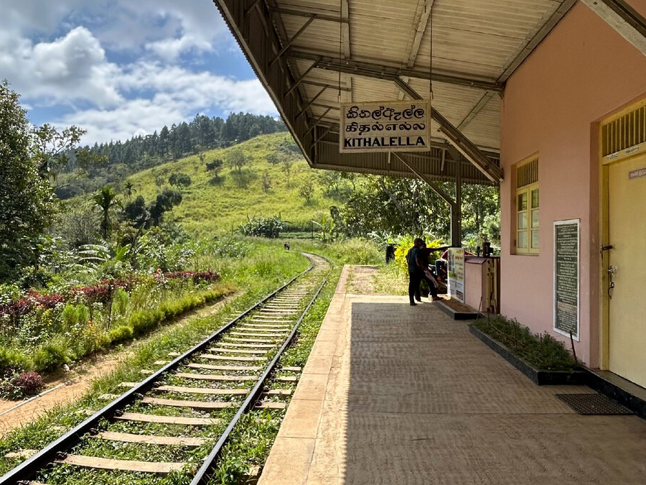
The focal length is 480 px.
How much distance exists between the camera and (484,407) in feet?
15.8

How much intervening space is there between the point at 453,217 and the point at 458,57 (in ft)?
21.2

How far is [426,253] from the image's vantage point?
11689 millimetres

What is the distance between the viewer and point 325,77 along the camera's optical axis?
10.00 metres

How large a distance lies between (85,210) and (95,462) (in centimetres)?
4822

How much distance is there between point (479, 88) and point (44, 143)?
21.4 metres

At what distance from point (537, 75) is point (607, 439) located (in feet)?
16.6

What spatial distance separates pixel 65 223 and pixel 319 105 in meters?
40.4

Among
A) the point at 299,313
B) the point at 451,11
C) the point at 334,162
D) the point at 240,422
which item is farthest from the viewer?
the point at 334,162

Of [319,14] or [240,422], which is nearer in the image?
[240,422]

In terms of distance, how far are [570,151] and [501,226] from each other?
3.08 metres

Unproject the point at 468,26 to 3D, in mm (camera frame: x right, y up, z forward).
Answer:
(1967, 2941, 6710)

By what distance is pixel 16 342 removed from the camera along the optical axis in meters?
8.47

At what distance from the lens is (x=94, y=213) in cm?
4511

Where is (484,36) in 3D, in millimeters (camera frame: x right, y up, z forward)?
(2271, 2928, 7001)

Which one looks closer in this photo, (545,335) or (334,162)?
(545,335)

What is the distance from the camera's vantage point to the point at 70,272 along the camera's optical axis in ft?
55.6

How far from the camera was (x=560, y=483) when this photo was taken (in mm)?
3303

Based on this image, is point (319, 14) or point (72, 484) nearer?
point (72, 484)

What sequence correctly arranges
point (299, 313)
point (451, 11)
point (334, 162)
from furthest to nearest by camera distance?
1. point (334, 162)
2. point (299, 313)
3. point (451, 11)

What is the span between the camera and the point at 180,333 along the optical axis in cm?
924

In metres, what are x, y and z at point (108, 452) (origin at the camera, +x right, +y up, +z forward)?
(-1.94, -1.89, 4.17)

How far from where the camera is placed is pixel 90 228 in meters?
44.0
